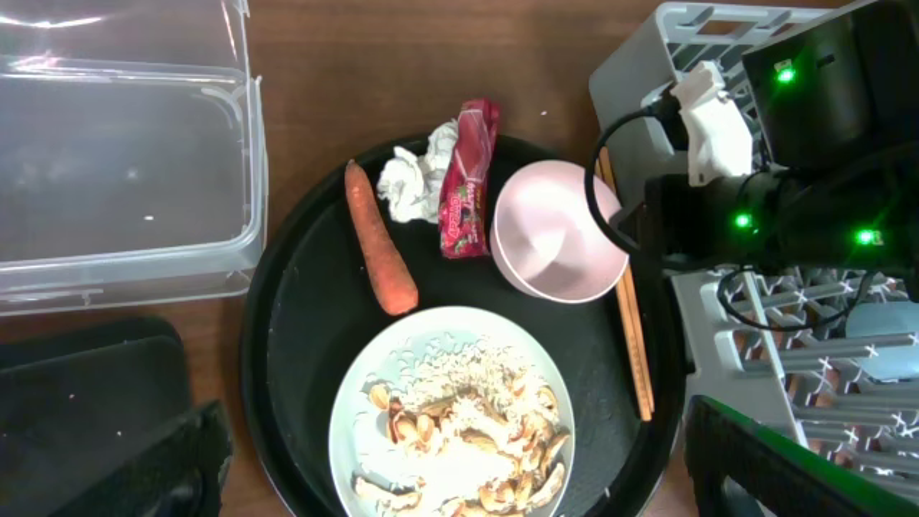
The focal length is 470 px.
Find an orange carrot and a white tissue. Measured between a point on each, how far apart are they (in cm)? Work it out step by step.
Orange carrot: pixel (394, 286), depth ≈ 35.1 cm
White tissue: pixel (412, 174), depth ≈ 38.1 cm
Offset in the image plane ≈ 9.0 cm
Depth offset = 38.1 - 35.1 = 3.0 cm
Straight-line distance = √(offset in the image plane² + depth offset²) = √(9.0² + 3.0²) = 9.5 cm
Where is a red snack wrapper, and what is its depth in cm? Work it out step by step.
Position in the image: (461, 214)
Edge pixels: (461, 257), (473, 101)
Size in the image = √((473 - 461)² + (257 - 101)²) = 156 px
True size ≈ 13.3 cm
Depth = focal length · true size / size in the image = 470 · 13.3 / 156 = 40.1 cm
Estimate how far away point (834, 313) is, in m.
0.470
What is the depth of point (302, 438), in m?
0.335
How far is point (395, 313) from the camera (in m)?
0.355
